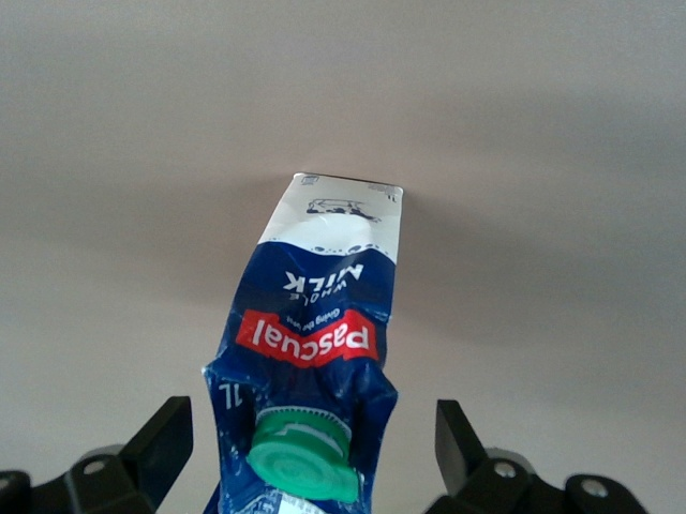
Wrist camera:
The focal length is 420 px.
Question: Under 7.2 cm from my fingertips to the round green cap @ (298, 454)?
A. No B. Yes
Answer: B

